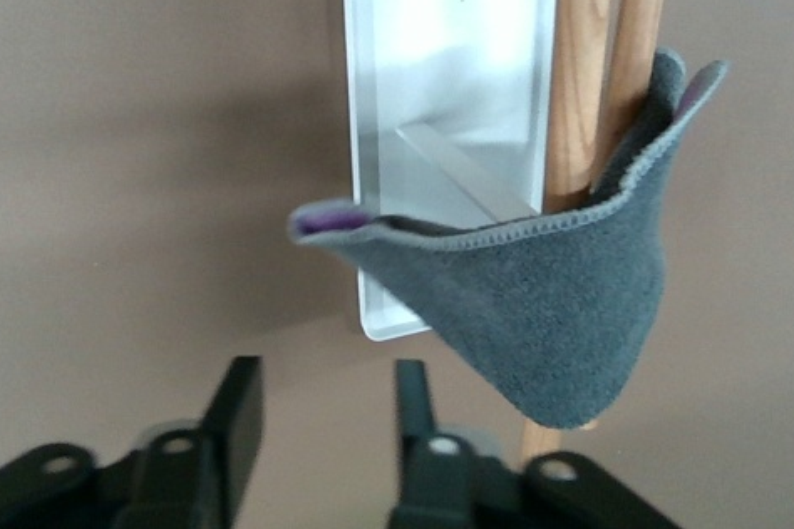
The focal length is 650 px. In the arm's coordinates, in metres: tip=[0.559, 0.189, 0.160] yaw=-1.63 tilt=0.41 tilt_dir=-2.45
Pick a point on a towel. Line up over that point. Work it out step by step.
Towel: pixel (548, 293)
Going straight down, the gripper lands at: (247, 182)
Offset right in the image ~ 0.081 m
Offset up in the image ~ 0.003 m
Image right, in the arm's axes = (cos(yaw), sin(yaw)) = (cos(-1.63), sin(-1.63)) = (-0.059, -0.998)
Image up, in the arm's axes = (-sin(yaw), cos(yaw)) = (0.998, -0.059)
Move = offset right * image right + offset up * image up = 0.081 * (-0.059, -0.998) + 0.003 * (0.998, -0.059) = (-0.002, -0.081) m
Goal = tip + move = (0.559, 0.189) + (-0.002, -0.081) = (0.557, 0.108) m
Length of the move = sqrt((-0.002)**2 + (-0.081)**2) = 0.081 m
Already lined up (within 0.02 m)? 0.081 >= 0.02, so no
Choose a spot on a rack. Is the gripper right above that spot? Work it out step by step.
Rack: pixel (448, 17)
Going straight down, the gripper lands at: (247, 182)
Offset right in the image ~ 0.100 m
Offset up in the image ~ 0.073 m
Image right, in the arm's axes = (cos(yaw), sin(yaw)) = (cos(-1.63), sin(-1.63)) = (-0.059, -0.998)
Image up, in the arm's axes = (-sin(yaw), cos(yaw)) = (0.998, -0.059)
Move = offset right * image right + offset up * image up = 0.100 * (-0.059, -0.998) + 0.073 * (0.998, -0.059) = (0.067, -0.104) m
Goal = tip + move = (0.559, 0.189) + (0.067, -0.104) = (0.626, 0.085) m
Length of the move = sqrt(0.067**2 + (-0.104)**2) = 0.124 m
Lined up (within 0.02 m)? 0.124 >= 0.02, so no
